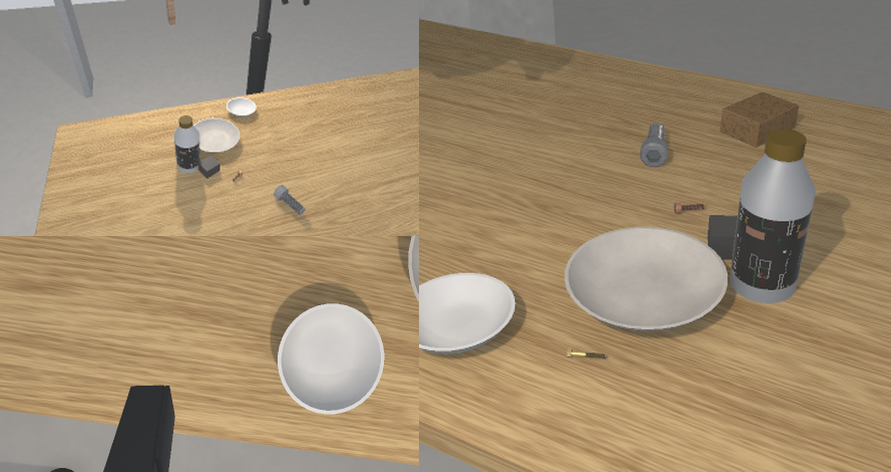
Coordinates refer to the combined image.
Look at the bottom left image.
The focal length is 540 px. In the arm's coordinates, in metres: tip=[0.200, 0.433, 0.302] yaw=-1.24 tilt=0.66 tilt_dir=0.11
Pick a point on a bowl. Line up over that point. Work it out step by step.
Bowl: at (331, 359)
Going straight down, the gripper lands at: (202, 306)
Offset right in the picture ≈ 0.107 m
Offset up in the picture ≈ -0.048 m
Picture right, in the arm's axes = (cos(yaw), sin(yaw)) = (cos(-1.24), sin(-1.24)) = (0.325, -0.946)
Picture up, in the arm's axes = (-sin(yaw), cos(yaw)) = (0.946, 0.325)
Move = offset right · picture right + offset up · picture up = 0.107 · (0.325, -0.946) + (-0.048) · (0.946, 0.325) = (-0.011, -0.117) m
Goal = tip + move = (0.200, 0.433) + (-0.011, -0.117) = (0.189, 0.316) m
Length of the move = √((-0.011)² + (-0.117)²) = 0.118 m
Lined up before the move (within 0.02 m)? 0.118 ≥ 0.02, so no
